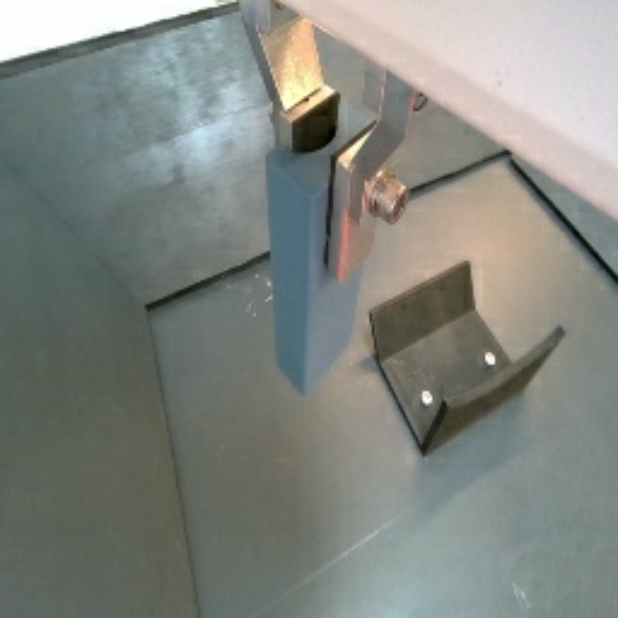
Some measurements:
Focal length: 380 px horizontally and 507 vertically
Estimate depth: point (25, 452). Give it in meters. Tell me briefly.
It's about 0.246 metres away.
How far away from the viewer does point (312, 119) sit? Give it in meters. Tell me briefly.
The camera is 0.129 metres from point (312, 119).
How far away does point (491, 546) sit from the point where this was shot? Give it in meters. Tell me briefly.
Approximately 0.304 metres.
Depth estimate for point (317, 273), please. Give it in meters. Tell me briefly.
Somewhere near 0.150 metres.
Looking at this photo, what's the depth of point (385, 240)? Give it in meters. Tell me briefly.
I'd estimate 0.457 metres.
